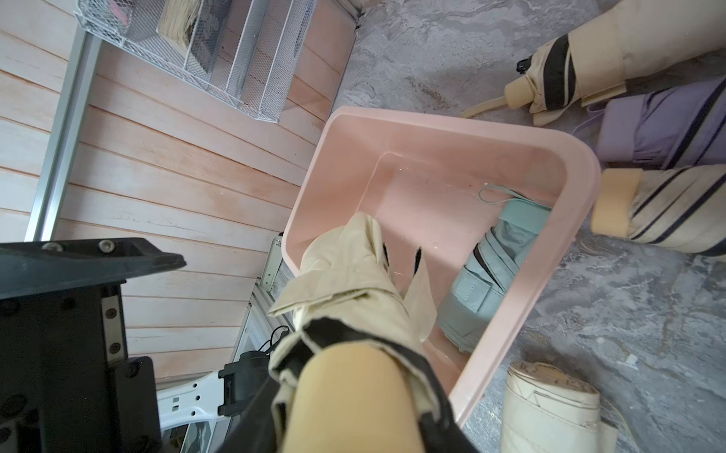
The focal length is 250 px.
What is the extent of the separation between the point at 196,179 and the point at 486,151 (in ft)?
1.887

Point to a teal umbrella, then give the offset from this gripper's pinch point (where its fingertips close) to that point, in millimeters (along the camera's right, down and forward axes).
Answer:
[500, 255], offset (153, -20, 162)

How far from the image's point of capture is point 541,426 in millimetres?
206

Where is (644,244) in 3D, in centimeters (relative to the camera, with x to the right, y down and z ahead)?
(25.1, 1.7, 21.4)

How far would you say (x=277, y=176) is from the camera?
0.662 meters

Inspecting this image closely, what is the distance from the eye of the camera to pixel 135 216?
1.724 ft

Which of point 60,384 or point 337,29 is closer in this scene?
point 60,384

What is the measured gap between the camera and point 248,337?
696 mm

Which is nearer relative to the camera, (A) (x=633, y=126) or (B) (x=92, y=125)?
(A) (x=633, y=126)

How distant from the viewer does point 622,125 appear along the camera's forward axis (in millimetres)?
218

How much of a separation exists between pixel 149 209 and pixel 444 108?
0.602 metres

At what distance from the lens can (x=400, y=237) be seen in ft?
1.316

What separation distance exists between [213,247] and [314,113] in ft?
1.348

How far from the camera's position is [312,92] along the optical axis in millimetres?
645

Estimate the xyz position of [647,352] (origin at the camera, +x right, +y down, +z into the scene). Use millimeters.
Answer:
(238, 95, 201)

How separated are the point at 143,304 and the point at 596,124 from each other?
83.5 centimetres

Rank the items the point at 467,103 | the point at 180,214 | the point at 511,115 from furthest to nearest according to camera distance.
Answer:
the point at 180,214
the point at 467,103
the point at 511,115

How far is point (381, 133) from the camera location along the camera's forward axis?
0.324 m
